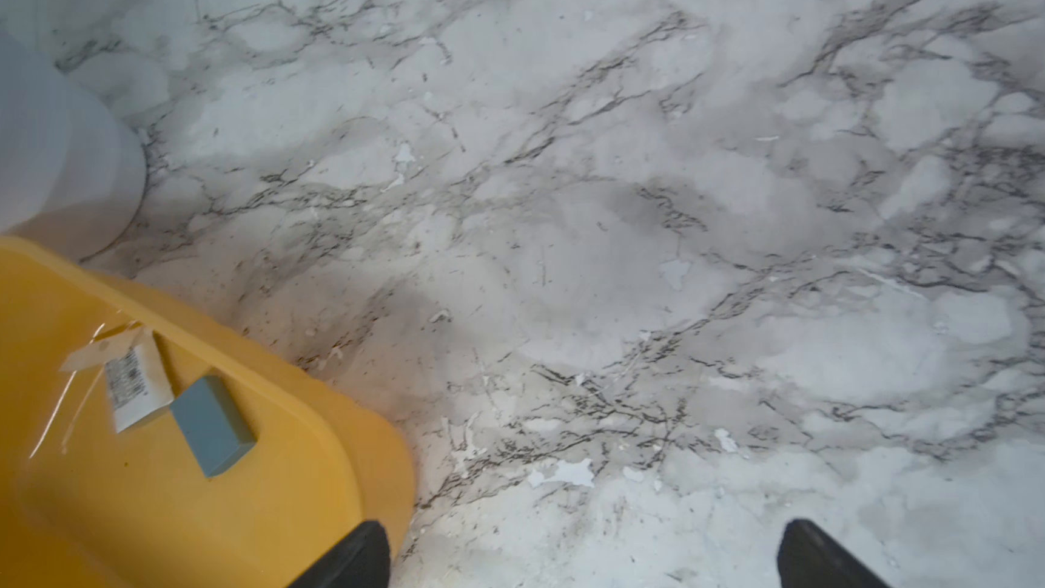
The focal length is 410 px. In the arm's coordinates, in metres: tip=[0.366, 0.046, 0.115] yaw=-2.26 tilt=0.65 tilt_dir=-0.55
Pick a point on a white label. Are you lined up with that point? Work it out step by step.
White label: pixel (133, 382)
Going straight down, the gripper lands at: (598, 467)
Gap right in the image ≈ -0.254 m
Gap up in the image ≈ 0.037 m
Image right, in the arm's axes = (cos(yaw), sin(yaw)) = (cos(-2.26), sin(-2.26)) = (-0.636, -0.772)
Image up, in the arm's axes = (-sin(yaw), cos(yaw)) = (0.772, -0.636)
Move = gap right * image right + gap up * image up = -0.254 * (-0.636, -0.772) + 0.037 * (0.772, -0.636) = (0.190, 0.173) m
Target = tip + move = (0.366, 0.046) + (0.190, 0.173) = (0.556, 0.219) m
Length of the move = sqrt(0.190^2 + 0.173^2) = 0.257 m
Lined up (within 0.02 m)? 0.257 >= 0.02, so no
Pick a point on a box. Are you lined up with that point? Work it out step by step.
Box: pixel (178, 520)
Going straight down, the gripper lands at: (598, 467)
Gap right in the image ≈ -0.226 m
Gap up in the image ≈ -0.031 m
Image right, in the arm's axes = (cos(yaw), sin(yaw)) = (cos(-2.26), sin(-2.26)) = (-0.636, -0.772)
Image up, in the arm's axes = (-sin(yaw), cos(yaw)) = (0.772, -0.636)
Move = gap right * image right + gap up * image up = -0.226 * (-0.636, -0.772) + (-0.031) * (0.772, -0.636) = (0.120, 0.194) m
Target = tip + move = (0.366, 0.046) + (0.120, 0.194) = (0.486, 0.240) m
Length of the move = sqrt(0.120^2 + 0.194^2) = 0.228 m
Lined up (within 0.02 m)? 0.228 >= 0.02, so no
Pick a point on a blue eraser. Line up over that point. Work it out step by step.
Blue eraser: pixel (211, 427)
Going straight down, the gripper lands at: (598, 467)
Gap right in the image ≈ -0.203 m
Gap up in the image ≈ 0.015 m
Image right, in the arm's axes = (cos(yaw), sin(yaw)) = (cos(-2.26), sin(-2.26)) = (-0.636, -0.772)
Image up, in the arm's axes = (-sin(yaw), cos(yaw)) = (0.772, -0.636)
Move = gap right * image right + gap up * image up = -0.203 * (-0.636, -0.772) + 0.015 * (0.772, -0.636) = (0.141, 0.147) m
Target = tip + move = (0.366, 0.046) + (0.141, 0.147) = (0.507, 0.193) m
Length of the move = sqrt(0.141^2 + 0.147^2) = 0.204 m
Lined up before moving (within 0.02 m)? 0.204 >= 0.02, so no
